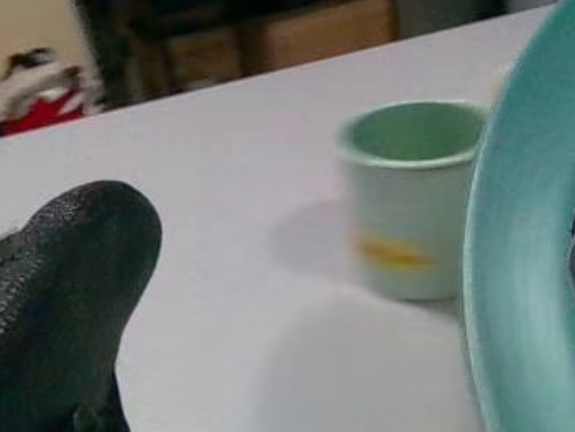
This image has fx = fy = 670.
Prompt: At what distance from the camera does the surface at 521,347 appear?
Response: about 147 mm

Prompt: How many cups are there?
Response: There is one cup.

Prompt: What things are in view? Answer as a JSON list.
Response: ["green cup", "teal round object", "black gripper finger", "white table"]

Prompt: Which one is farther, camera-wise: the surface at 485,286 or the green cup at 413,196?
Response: the green cup at 413,196

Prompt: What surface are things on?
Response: A plain white tabletop

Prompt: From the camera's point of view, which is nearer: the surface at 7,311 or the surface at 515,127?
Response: the surface at 7,311

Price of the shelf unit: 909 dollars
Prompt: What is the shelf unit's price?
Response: 909 dollars

